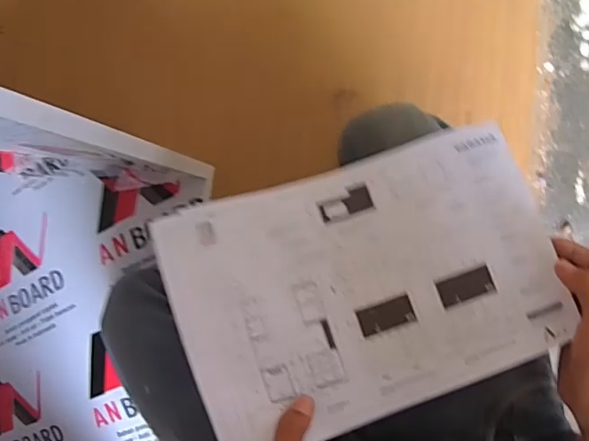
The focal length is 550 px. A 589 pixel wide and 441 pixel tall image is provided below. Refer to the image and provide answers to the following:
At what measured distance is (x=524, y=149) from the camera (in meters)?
0.69

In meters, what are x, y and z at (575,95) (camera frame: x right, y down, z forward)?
(0.407, -0.197, 0.726)

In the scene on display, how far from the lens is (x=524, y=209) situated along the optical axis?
1.415 feet

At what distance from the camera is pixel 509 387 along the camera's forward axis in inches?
16.37

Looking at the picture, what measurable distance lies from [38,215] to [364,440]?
0.56m

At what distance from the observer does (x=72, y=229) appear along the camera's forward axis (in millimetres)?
729

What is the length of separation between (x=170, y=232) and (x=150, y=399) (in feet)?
0.63

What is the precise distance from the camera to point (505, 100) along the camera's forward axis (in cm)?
67.8

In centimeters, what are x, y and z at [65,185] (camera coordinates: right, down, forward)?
(-32.5, -5.5, 72.9)

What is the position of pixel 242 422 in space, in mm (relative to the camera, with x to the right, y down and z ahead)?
(-43, 151, 395)

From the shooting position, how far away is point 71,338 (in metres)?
0.73

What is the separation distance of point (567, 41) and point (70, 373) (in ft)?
2.90

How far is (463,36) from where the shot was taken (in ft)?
2.26

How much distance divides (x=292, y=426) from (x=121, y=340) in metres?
0.27

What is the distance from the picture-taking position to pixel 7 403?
0.74 metres

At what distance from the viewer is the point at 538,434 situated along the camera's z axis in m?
0.40
